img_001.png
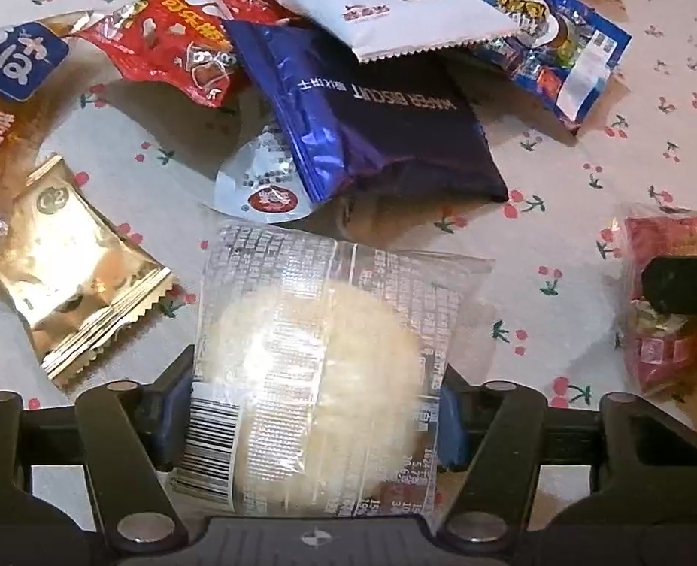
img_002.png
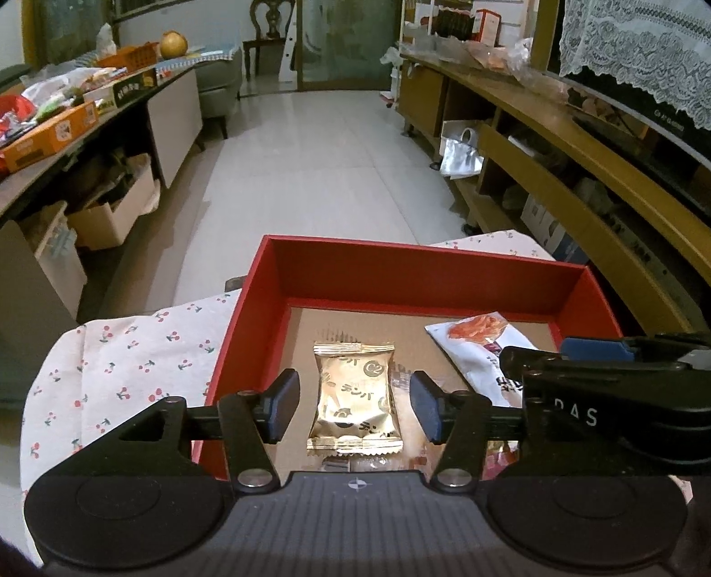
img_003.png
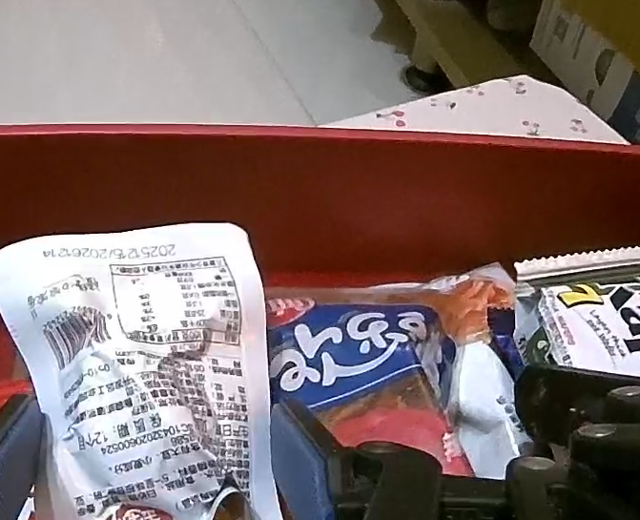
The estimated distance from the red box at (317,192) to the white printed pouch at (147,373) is 0.112 metres.
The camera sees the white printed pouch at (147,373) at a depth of 0.145 metres.
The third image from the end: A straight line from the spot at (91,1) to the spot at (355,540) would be 0.265 metres long.
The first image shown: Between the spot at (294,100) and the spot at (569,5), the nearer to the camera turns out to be the spot at (294,100).
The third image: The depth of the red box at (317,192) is 0.241 metres.
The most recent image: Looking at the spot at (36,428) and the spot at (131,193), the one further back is the spot at (131,193).
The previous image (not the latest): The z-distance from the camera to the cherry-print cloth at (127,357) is 0.240 metres.
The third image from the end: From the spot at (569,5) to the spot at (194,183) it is 0.189 metres.
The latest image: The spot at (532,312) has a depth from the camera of 0.187 metres.
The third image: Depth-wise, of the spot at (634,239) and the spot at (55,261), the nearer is the spot at (55,261).
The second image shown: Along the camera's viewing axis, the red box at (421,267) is 0.268 metres out.
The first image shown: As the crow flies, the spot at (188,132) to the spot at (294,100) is 0.061 metres.
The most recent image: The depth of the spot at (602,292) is 0.184 metres.
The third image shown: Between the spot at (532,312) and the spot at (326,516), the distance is 0.103 metres.
